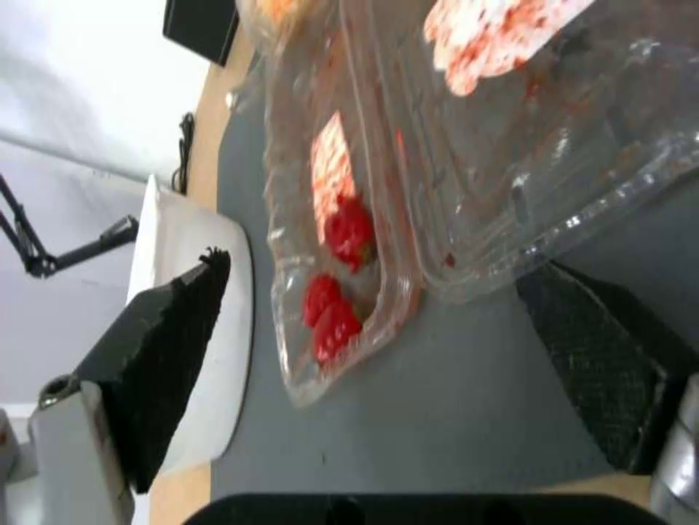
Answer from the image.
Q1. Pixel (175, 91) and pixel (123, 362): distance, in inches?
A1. 31.4 inches.

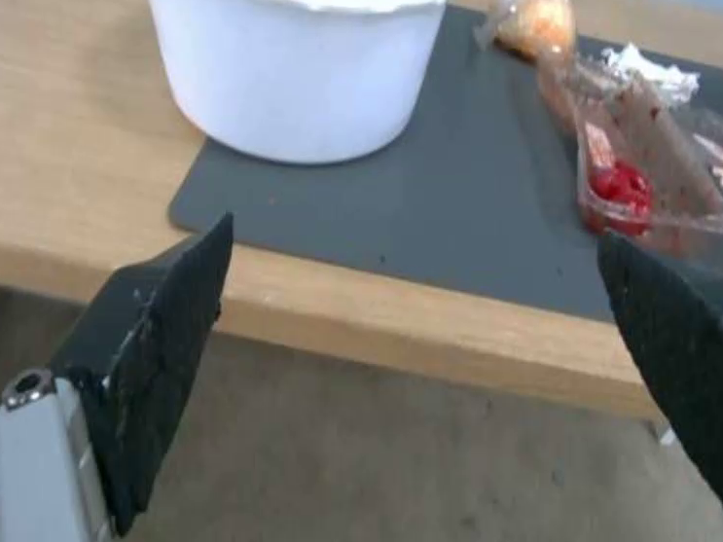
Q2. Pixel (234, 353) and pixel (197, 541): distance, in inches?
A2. 14.0 inches.

